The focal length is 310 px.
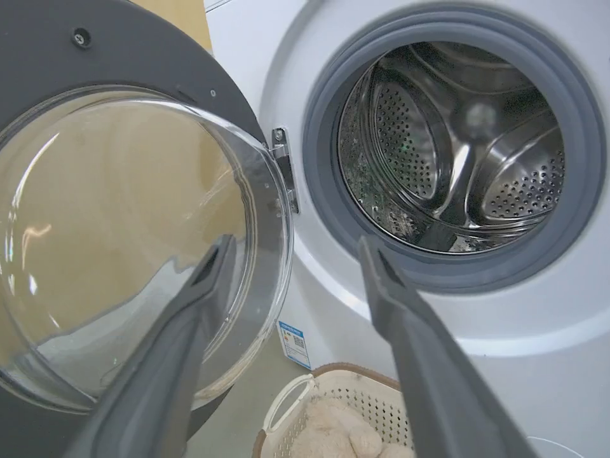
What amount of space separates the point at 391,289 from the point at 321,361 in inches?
24.46

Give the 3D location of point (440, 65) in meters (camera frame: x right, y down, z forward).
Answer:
(0.274, -0.333, 0.635)

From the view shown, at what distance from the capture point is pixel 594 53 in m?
0.244

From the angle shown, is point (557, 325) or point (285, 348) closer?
point (557, 325)

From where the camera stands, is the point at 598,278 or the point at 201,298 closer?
the point at 201,298

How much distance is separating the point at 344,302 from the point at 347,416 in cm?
17.8

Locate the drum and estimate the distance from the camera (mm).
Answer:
(457, 146), 691 mm

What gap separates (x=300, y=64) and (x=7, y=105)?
1.116 feet

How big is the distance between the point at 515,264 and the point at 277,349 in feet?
2.035

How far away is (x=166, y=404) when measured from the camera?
0.061 m

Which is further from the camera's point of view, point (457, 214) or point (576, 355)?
point (457, 214)

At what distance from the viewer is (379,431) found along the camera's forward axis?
53.6 centimetres

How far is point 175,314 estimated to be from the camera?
0.078m

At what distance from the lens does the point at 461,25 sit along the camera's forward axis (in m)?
0.288

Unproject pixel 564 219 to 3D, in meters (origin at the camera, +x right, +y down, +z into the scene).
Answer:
(0.252, -0.009, 0.306)

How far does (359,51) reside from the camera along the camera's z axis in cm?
36.3

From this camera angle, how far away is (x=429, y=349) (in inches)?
2.76

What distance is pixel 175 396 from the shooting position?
63 mm
